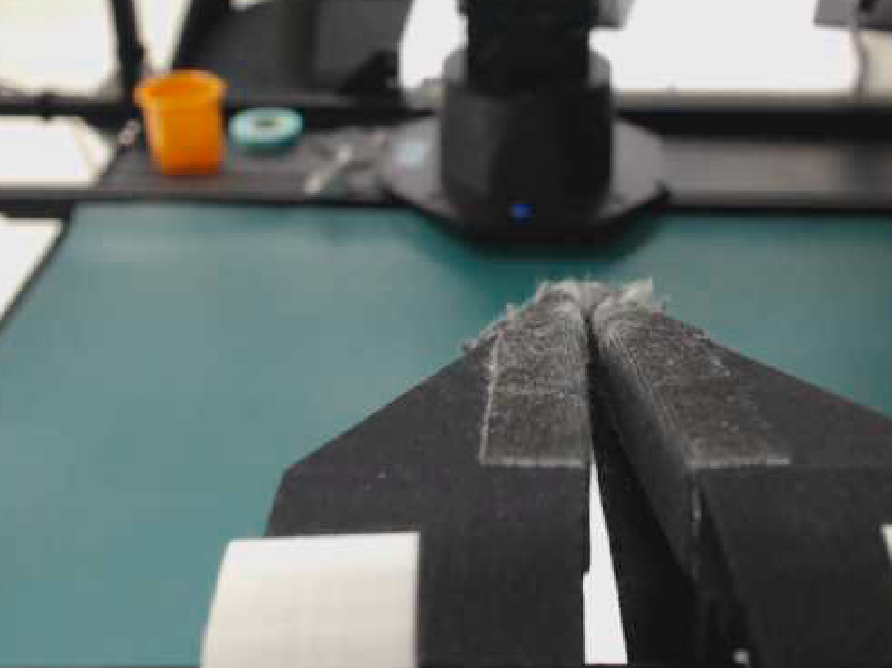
I'm curious how wide the orange cup is. 0.058 metres
